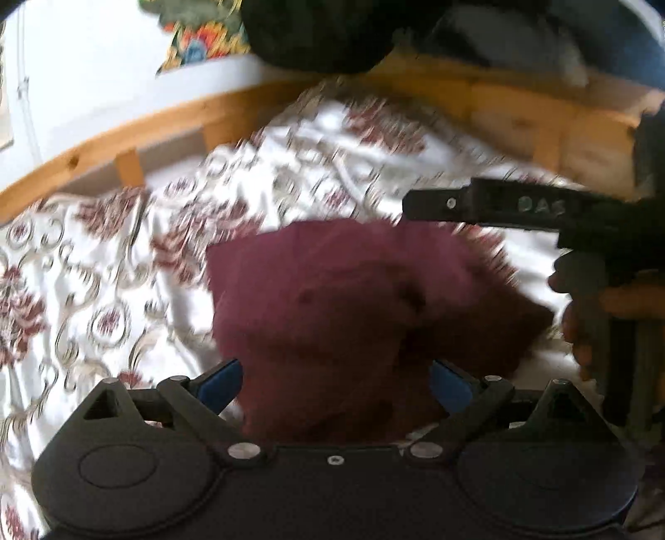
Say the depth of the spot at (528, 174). The z-distance from the camera to the spot at (528, 174) is 37.4cm.
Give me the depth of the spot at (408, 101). The spot at (408, 101) has a depth from the camera of 53.6cm.
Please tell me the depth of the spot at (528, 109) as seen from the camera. From where the picture was taken, the spot at (528, 109) is about 37.7cm away.
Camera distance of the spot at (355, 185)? The spot at (355, 185) has a depth from the camera of 43.4cm.
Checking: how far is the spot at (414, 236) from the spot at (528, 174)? Measured point to point, the spot at (414, 236) and the spot at (528, 174) are 22.9cm apart.
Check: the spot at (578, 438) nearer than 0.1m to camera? yes
